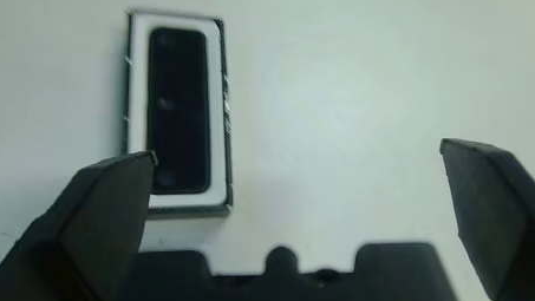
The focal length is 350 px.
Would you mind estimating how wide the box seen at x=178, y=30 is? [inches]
It measures about 2.0 inches.
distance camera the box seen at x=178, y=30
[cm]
I'd say 19.2 centimetres.
